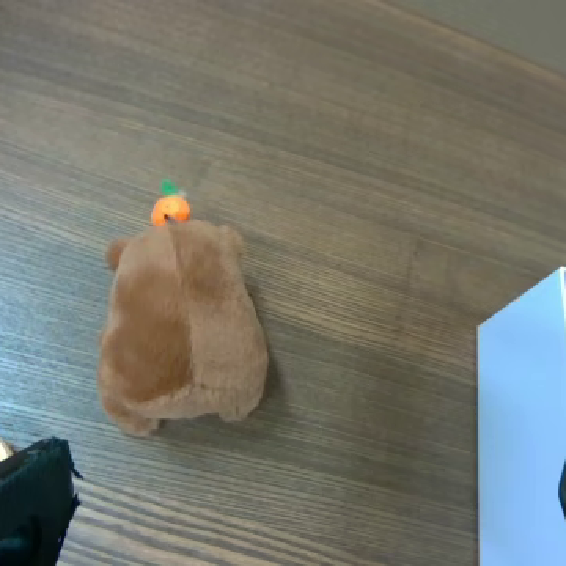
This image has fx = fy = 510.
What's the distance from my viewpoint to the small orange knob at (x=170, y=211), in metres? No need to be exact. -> About 0.28 metres
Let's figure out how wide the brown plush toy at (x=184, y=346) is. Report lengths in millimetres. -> About 67 millimetres
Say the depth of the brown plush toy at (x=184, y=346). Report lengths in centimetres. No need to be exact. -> About 22 centimetres
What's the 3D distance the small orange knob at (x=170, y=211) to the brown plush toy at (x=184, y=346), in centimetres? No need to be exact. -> About 10 centimetres
